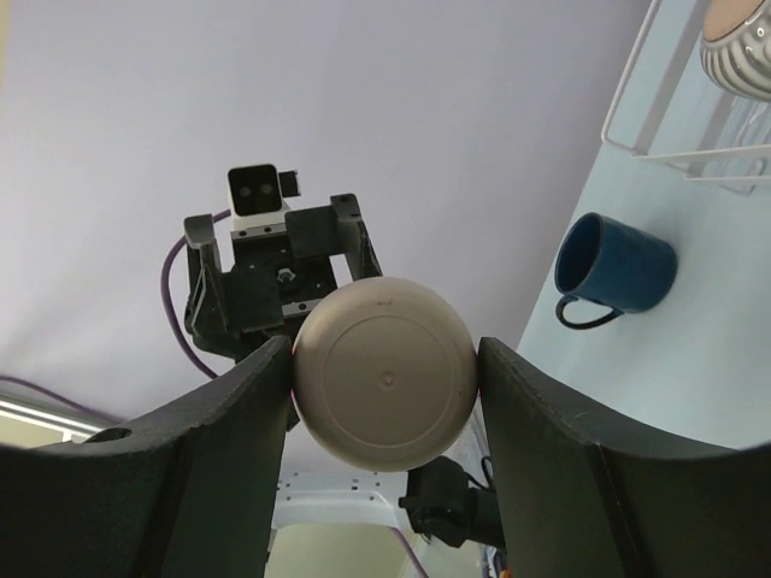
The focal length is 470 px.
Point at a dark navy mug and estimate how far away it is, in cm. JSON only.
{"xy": [614, 265], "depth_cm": 44.4}
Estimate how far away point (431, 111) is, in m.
0.762
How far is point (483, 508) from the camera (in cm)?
56.9
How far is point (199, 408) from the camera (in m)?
0.087
